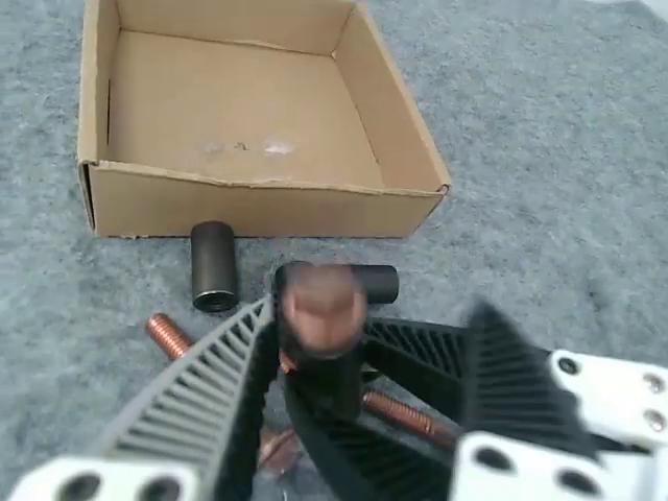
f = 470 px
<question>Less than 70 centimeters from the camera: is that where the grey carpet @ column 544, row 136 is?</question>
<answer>yes</answer>
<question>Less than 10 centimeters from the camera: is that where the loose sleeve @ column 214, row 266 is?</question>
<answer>no</answer>
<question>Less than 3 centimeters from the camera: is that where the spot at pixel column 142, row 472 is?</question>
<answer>no</answer>
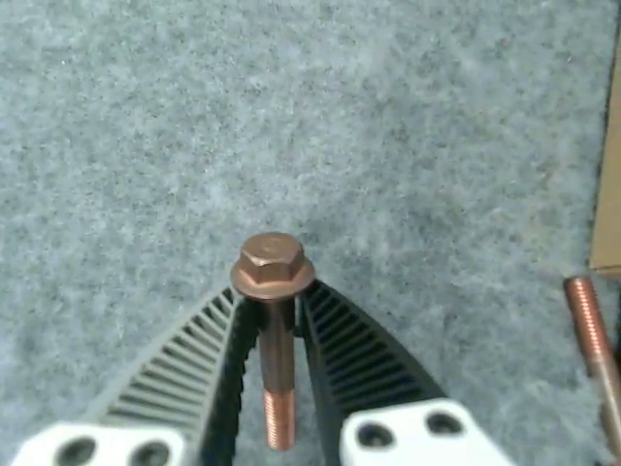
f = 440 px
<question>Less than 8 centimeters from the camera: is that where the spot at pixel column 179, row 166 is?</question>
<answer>no</answer>
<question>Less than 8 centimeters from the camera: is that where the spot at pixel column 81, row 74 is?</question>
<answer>no</answer>
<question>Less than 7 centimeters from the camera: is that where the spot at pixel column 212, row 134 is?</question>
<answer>no</answer>
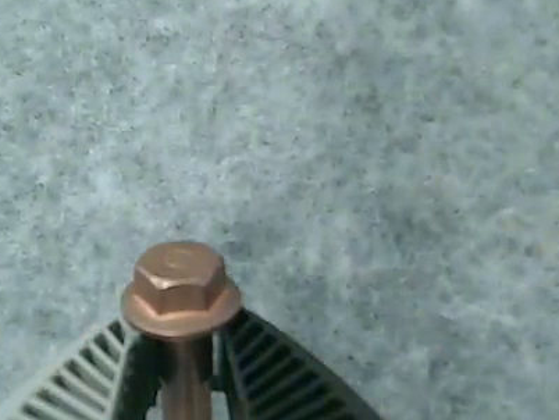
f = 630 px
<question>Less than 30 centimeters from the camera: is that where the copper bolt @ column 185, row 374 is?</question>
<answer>yes</answer>
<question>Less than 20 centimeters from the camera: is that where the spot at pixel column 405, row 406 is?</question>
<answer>yes</answer>
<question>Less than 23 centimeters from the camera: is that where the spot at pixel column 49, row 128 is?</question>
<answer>yes</answer>
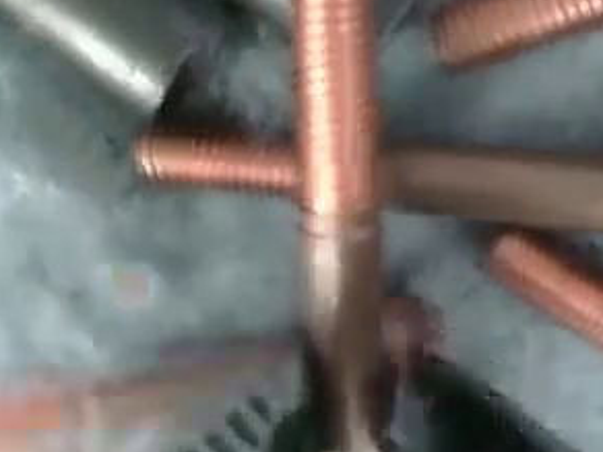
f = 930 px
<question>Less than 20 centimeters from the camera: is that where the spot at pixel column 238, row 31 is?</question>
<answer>yes</answer>
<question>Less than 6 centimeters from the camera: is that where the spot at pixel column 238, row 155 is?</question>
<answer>no</answer>
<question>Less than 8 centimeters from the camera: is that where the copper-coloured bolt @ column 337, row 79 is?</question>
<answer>no</answer>
